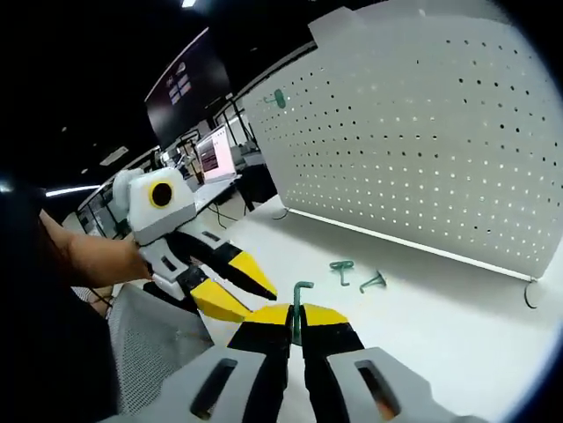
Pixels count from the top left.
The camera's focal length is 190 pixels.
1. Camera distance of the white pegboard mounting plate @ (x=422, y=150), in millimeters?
201
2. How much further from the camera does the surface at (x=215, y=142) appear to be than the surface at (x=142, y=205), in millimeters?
634
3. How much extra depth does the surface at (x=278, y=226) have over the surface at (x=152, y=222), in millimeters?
396
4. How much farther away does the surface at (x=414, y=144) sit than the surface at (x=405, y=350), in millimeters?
48
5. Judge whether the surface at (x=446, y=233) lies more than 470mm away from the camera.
nope
